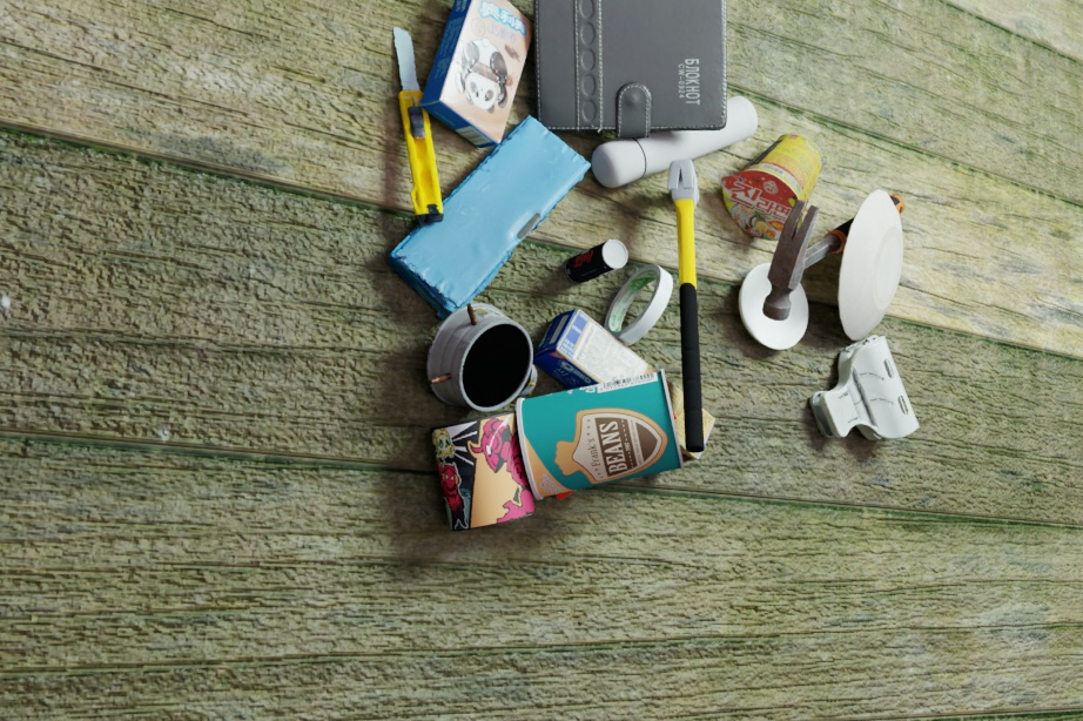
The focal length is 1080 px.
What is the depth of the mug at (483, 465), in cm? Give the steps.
Opposite edges: (471, 420), (494, 524)
Real span parallel to the image plane ≈ 10.3 cm
Apparent span = √((494 - 471)² + (524 - 420)²) = 107 px
Depth = focal length × real span / apparent span = 1080 × 10.3 / 107 = 104.0 cm
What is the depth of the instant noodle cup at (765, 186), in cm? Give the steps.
Opposite edges: (733, 220), (821, 156)
Real span parallel to the image plane ≈ 13.1 cm
Apparent span = √((821 - 733)² + (220 - 156)²) = 109 px
Depth = focal length × real span / apparent span = 1080 × 13.1 / 109 = 129.8 cm
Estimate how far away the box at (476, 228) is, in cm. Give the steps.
Opposite edges: (565, 143), (417, 293)
Real span parallel to the image plane ≈ 21.4 cm
Apparent span = √((565 - 417)² + (293 - 143)²) = 211 px
Depth = focal length × real span / apparent span = 1080 × 21.4 / 211 = 109.5 cm
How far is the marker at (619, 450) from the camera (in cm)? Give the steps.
Opposite edges: (556, 443), (669, 443)
Real span parallel to the image plane ≈ 11.5 cm
Apparent span = 669 - 556 = 113 px
Depth = focal length × real span / apparent span = 1080 × 11.5 / 113 = 109.9 cm
